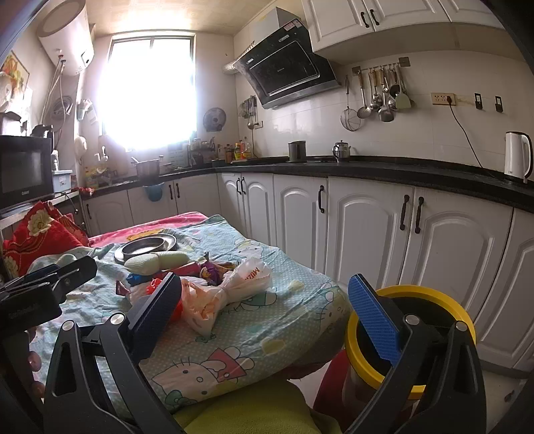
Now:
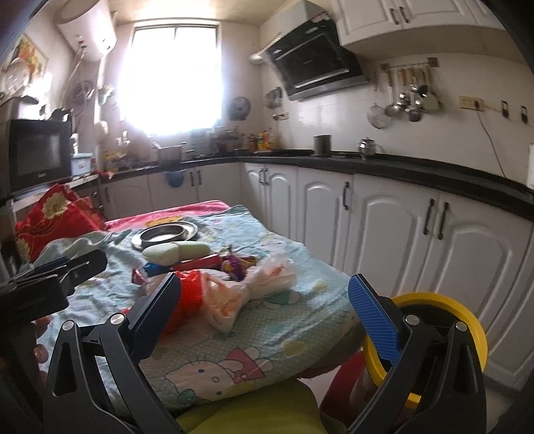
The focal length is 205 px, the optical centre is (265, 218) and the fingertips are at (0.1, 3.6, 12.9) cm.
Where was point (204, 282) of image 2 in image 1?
[182, 288]
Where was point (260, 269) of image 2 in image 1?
[235, 274]
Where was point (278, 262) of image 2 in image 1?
[253, 266]
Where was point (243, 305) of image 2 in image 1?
[221, 309]
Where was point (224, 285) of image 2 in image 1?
[201, 290]
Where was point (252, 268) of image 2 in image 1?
[228, 273]
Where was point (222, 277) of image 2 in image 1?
[200, 283]
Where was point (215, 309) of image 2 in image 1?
[194, 313]
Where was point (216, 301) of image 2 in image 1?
[195, 305]
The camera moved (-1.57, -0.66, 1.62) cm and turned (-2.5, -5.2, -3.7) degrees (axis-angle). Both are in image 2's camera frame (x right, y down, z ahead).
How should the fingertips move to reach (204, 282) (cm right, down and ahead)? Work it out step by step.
Same point in image 1: (182, 288)
Lens distortion: too large to triangulate
Depth ≈ 25.9 cm
Right of the camera ≈ -8.3 cm
Down from the camera ≈ 8.6 cm
From the fingertips = (right, down, depth) - fingertips = (-8.3, 8.6, 25.9) - (0.1, 3.6, 12.9) = (-8.4, 5.0, 13.0) cm
If I closed now, would that point be between the fingertips? no
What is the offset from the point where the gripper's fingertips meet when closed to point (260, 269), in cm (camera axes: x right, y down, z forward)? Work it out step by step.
Same point in image 1: (235, 274)
Lens distortion: small
Corrected for the turn = (235, 274) rotated by (2.5, 5.2, 3.7) degrees = (251, 263)
Parallax in x = 251 - 260 = -9 px, too small to triangulate
Depth ≈ 31.3 cm
Right of the camera = (x - centre x) * depth / focal length = (260 - 265) * 31.3 / 205 = -0.8 cm
Down from the camera = (y - centre y) * depth / focal length = (269 - 218) * 31.3 / 205 = 7.8 cm
From the fingertips = (right, down, depth) - fingertips = (-0.8, 7.8, 31.3) - (0.1, 3.6, 12.9) = (-0.9, 4.2, 18.4) cm
If I closed now, would that point be between the fingertips? no
